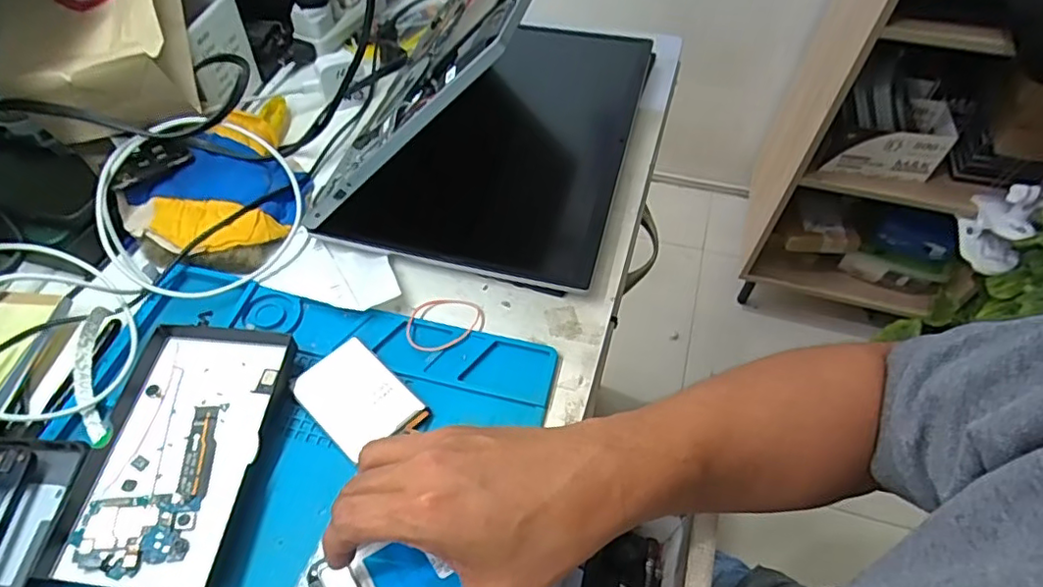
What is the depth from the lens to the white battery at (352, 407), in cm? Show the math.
Opposite edges: (334, 349), (408, 431)
True size across the view ≈ 7.6 cm
Size in pixels = √((408 - 334)² + (431 - 349)²) = 110 px
Focal length ≈ 590 px
Depth = focal length × true size / size in pixels = 590 × 7.6 / 110 = 40.8 cm
